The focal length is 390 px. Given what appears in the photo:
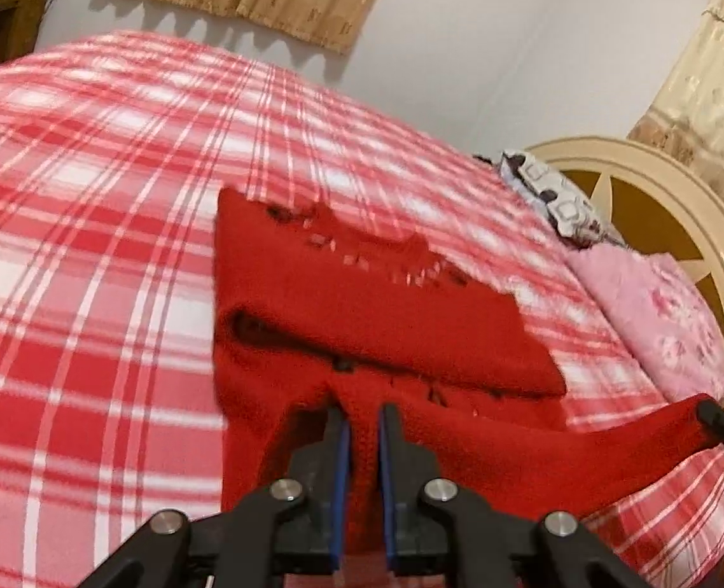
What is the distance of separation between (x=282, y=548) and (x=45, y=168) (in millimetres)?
407

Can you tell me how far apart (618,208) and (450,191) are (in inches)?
36.19

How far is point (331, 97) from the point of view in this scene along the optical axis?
1144 mm

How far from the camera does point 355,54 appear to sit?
6.066 ft

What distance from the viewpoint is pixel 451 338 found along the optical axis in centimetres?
36.0

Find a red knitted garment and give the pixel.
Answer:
[376,314]

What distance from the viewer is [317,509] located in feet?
0.230

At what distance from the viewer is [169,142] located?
1.391 feet

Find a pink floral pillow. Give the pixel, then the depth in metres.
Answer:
[656, 314], 0.731 metres

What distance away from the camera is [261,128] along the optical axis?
1.968ft

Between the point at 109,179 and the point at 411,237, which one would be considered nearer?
the point at 109,179

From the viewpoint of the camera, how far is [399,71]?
6.395 ft

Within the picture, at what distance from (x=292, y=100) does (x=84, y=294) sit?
0.798 m

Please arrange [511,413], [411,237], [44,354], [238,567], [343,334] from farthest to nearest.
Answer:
1. [411,237]
2. [511,413]
3. [343,334]
4. [44,354]
5. [238,567]

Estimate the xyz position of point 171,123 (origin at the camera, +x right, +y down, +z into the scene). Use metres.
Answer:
(-0.268, -0.244, 0.467)

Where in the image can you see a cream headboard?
[713,238]

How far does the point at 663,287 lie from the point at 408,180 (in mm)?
737

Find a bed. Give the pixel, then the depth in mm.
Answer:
[58,263], 220 mm

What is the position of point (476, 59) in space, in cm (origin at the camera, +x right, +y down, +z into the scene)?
(67.6, -140.5, 194.8)

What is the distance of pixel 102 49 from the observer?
62.7 cm

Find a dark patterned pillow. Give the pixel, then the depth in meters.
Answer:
[554, 200], 1.190 meters

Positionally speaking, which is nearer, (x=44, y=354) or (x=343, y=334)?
(x=44, y=354)
